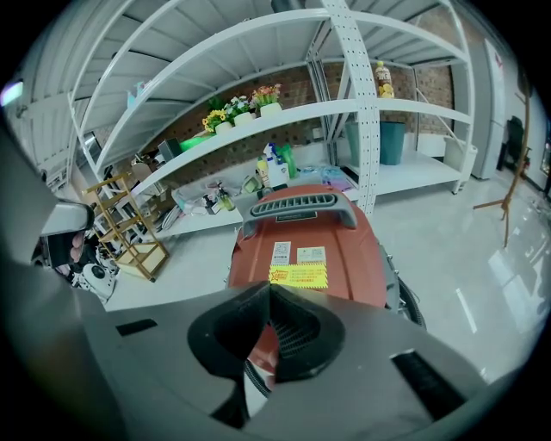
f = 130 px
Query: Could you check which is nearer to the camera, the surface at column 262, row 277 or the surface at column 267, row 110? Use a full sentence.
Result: Of the two, the surface at column 262, row 277 and the surface at column 267, row 110, the one nearest the camera is the surface at column 262, row 277.
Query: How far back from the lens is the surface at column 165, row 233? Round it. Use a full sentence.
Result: The range from the camera to the surface at column 165, row 233 is 0.94 meters.
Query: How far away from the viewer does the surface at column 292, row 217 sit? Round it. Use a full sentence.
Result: The surface at column 292, row 217 sits 0.18 meters from the camera.
